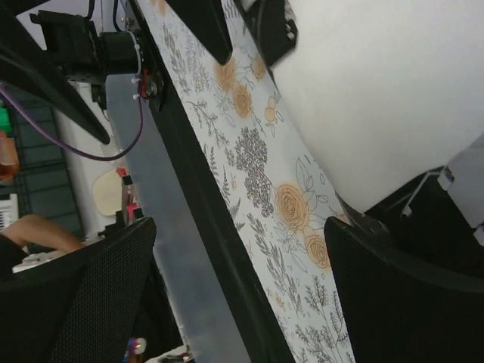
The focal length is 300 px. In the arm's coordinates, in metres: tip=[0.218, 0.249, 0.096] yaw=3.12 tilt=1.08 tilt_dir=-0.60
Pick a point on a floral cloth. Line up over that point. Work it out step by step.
Floral cloth: at (277, 194)
Going straight down, the gripper lands at: (347, 190)
Error right in the image ≈ -0.070 m
Error up in the image ≈ -0.029 m
Image right, in the arm's axes = (cos(yaw), sin(yaw)) = (cos(3.12), sin(3.12)) = (-1.000, 0.022)
Image up, in the arm's axes = (-sin(yaw), cos(yaw)) = (-0.022, -1.000)
Move = error right · image right + error up · image up = -0.070 · (-1.000, 0.022) + (-0.029) · (-0.022, -1.000) = (0.071, 0.027) m
Target = tip + move = (0.218, 0.249) + (0.071, 0.027) = (0.289, 0.276) m
Length of the move = √(0.071² + 0.027²) = 0.076 m
Lined up already (within 0.02 m)? 0.076 ≥ 0.02, so no
